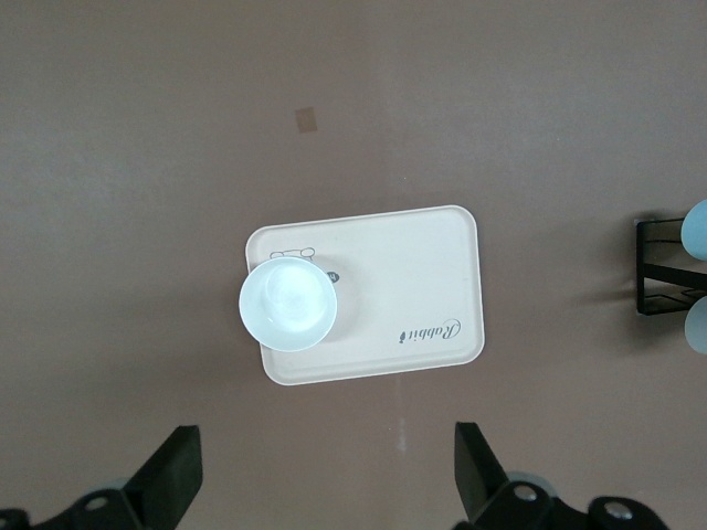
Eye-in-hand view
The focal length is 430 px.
Prompt: Estimate how far point (449,210) lies from point (343,498) in the physical scene. A rough figure will do. Say it as you would aloud.
Response: Forty-four centimetres.

Prompt: How far from the camera would you say point (343,498) is? A rough figure will do. Say it as you would aloud.
Response: Sixty-three centimetres.

Prompt: What is the Euclidean distance between point (500,305) and point (224,237)? A rough figure will do. Say it as you would aloud.
Response: Thirty-nine centimetres.

Prompt: What depth would a depth sensor at the camera report for point (167,85)? A rough figure will do. Say it as you would aloud.
Response: Fifty-three centimetres.

Prompt: Can you tell how far point (449,210) is from the camera? A rough figure will do. Say it as you would aloud.
Response: Fifty-seven centimetres.

